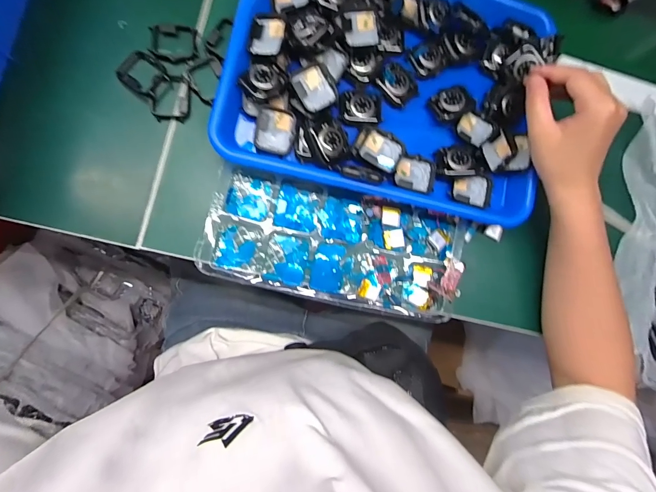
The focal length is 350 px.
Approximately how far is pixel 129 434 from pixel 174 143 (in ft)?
0.852

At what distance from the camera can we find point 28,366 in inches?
23.63

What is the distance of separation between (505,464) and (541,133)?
11.81 inches

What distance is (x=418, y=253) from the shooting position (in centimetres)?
36.8

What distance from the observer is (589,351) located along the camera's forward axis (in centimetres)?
33.8

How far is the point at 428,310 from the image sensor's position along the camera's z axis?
1.184 ft

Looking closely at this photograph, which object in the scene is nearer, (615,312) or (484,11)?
(615,312)

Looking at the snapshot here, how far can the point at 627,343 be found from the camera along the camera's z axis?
32.7 cm

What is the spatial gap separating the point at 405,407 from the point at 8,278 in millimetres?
787

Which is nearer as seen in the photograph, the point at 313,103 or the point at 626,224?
the point at 313,103

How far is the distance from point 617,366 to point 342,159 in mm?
326

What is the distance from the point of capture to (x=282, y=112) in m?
0.338

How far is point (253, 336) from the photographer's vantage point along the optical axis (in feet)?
1.564

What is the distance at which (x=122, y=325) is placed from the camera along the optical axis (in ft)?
2.491

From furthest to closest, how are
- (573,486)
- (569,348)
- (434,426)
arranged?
1. (569,348)
2. (434,426)
3. (573,486)

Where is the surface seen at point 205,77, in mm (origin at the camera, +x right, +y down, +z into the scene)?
(-126, -173, 355)

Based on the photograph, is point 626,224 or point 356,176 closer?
point 356,176

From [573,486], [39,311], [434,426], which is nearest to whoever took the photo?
[573,486]

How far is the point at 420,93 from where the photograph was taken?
14.48 inches

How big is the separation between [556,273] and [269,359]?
315 mm

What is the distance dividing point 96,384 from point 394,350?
550 mm

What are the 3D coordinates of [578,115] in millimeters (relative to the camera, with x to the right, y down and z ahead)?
(224, -117, 309)

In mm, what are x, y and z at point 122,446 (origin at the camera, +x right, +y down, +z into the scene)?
(-125, 122, 210)
